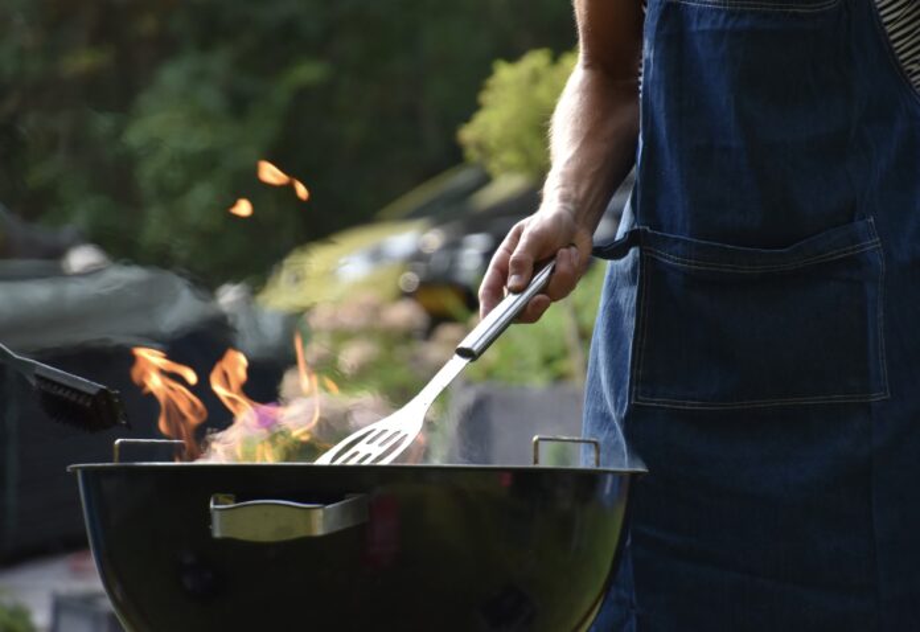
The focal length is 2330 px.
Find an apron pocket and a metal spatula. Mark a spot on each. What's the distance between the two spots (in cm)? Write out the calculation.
Apron pocket: pixel (760, 321), depth ≈ 220.6 cm
Metal spatula: pixel (417, 409), depth ≈ 208.8 cm
Difference in the image plane ≈ 33.2 cm
Depth difference = 220.6 − 208.8 = 11.8 cm
Distance = √(difference in the image plane² + depth difference²) = √(33.2² + 11.8²) = 35.2 cm
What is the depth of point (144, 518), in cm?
193.9
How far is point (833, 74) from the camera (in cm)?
222.9
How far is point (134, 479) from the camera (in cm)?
194.2
